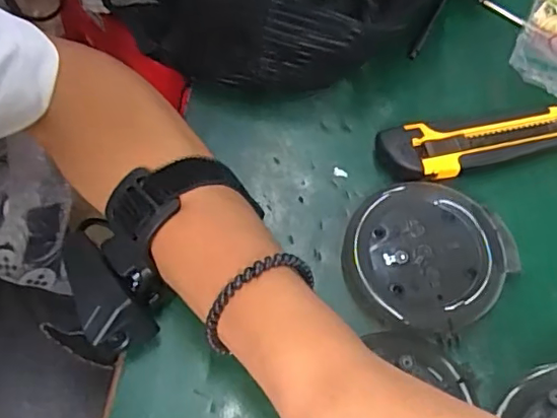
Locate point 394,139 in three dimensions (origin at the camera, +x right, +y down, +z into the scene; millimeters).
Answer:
(74, -44, 362)

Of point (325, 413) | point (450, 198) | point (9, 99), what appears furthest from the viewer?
point (450, 198)

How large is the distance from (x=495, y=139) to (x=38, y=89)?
0.28m

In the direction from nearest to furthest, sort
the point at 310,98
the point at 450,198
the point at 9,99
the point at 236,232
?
the point at 236,232 < the point at 9,99 < the point at 450,198 < the point at 310,98

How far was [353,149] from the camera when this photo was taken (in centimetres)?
37.3

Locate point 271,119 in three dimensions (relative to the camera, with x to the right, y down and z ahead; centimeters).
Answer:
(-0.5, -6.0, 38.1)

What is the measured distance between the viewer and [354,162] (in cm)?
36.7

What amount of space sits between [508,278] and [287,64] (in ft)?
0.62

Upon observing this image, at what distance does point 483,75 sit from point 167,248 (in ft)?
0.85

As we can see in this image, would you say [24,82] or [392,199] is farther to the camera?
[392,199]

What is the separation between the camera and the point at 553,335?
1.061ft

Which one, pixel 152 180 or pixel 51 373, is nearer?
pixel 152 180

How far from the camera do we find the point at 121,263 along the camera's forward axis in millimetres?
285

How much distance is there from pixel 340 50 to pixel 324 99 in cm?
4.4

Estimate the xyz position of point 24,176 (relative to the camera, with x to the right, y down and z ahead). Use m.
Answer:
(-0.445, -0.058, 0.995)

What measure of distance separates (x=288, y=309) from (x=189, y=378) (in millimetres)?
107

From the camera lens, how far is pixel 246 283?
23.7cm

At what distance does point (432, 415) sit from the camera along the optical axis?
0.20m

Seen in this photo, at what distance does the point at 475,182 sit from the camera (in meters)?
0.37

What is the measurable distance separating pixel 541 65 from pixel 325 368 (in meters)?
0.29

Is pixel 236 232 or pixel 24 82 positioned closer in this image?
pixel 236 232

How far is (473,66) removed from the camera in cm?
40.1

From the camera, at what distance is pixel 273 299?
0.756 feet
